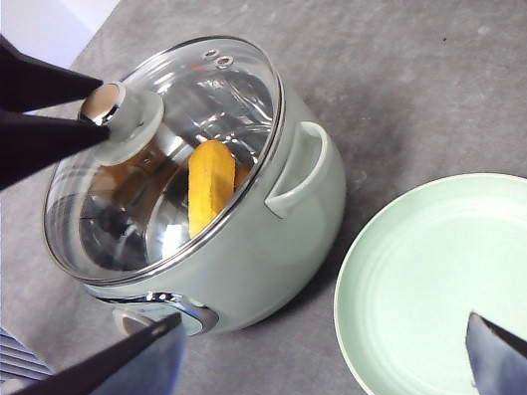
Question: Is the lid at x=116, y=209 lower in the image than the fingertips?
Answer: No

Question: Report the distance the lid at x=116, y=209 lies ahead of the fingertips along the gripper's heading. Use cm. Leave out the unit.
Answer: 31.3

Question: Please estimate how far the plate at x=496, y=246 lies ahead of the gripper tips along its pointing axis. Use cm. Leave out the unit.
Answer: 21.2

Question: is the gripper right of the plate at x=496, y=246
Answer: No

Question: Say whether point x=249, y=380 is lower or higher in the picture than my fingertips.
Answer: Lower

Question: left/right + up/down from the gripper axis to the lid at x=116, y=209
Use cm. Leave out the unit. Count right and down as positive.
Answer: -20.8, 6.4

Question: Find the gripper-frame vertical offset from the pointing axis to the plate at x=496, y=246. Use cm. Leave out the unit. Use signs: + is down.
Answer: 6.2

